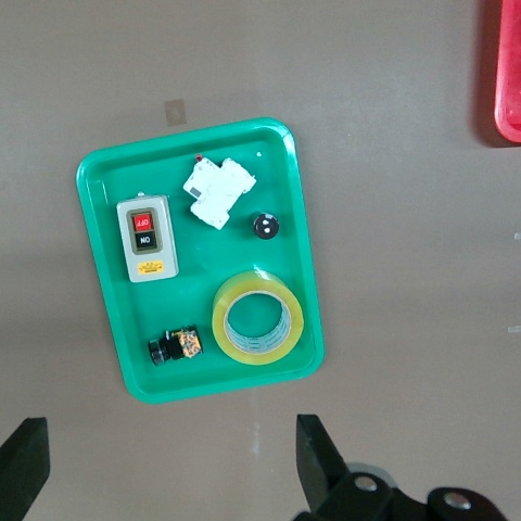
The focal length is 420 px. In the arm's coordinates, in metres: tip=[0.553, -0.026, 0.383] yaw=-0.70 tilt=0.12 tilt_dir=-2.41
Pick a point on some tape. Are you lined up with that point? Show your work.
Tape: at (264, 350)
Where the gripper would land: (197, 250)
Offset right in the picture ≈ 0.081 m
Offset up in the picture ≈ -0.120 m
Picture right, in the arm's axes = (cos(yaw), sin(yaw)) = (cos(-0.70), sin(-0.70)) = (0.765, -0.644)
Picture up, in the arm's axes = (-sin(yaw), cos(yaw)) = (0.644, 0.765)
Move = offset right × picture right + offset up × picture up = 0.081 × (0.765, -0.644) + (-0.120) × (0.644, 0.765) = (-0.015, -0.144) m
Target = tip + move = (0.553, -0.026) + (-0.015, -0.144) = (0.538, -0.170) m
Distance to move = √((-0.015)² + (-0.144)²) = 0.145 m
Lined up (within 0.02 m)? 0.145 ≥ 0.02, so no
